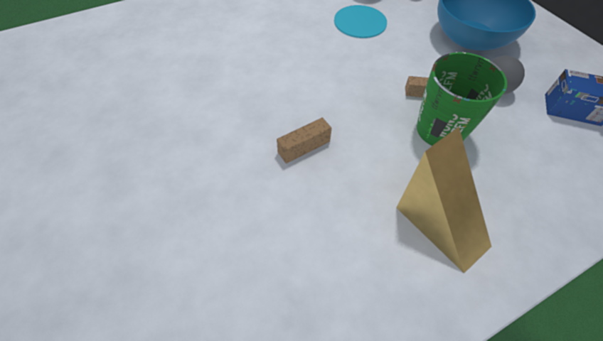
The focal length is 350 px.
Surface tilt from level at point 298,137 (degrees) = 0°
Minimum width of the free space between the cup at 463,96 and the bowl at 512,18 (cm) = 12 centimeters
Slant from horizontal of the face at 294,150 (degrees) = 89°
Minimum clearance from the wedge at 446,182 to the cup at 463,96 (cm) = 6 centimeters
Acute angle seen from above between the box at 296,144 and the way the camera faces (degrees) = 57°
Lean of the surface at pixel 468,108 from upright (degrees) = 2°
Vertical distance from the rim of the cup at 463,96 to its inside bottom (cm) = 10 centimeters
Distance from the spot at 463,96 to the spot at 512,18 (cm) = 25 centimeters
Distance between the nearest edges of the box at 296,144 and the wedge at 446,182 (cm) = 13 centimeters
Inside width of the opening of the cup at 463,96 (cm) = 8 centimeters
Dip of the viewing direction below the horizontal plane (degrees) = 56°
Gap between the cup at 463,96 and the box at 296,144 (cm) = 12 centimeters
